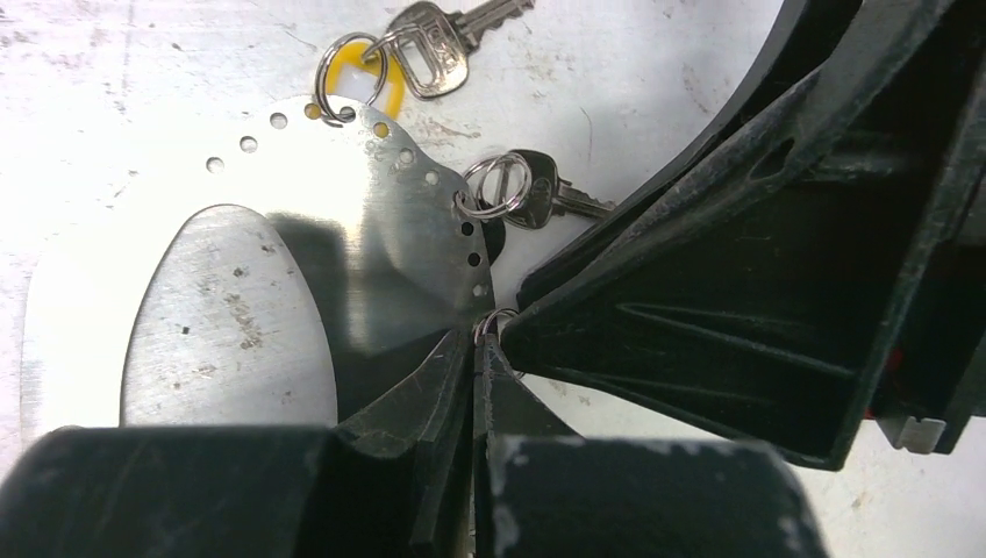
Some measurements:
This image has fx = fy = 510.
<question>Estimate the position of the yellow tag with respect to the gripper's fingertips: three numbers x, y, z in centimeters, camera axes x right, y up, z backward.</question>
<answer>(-3.4, 7.9, 1.2)</answer>
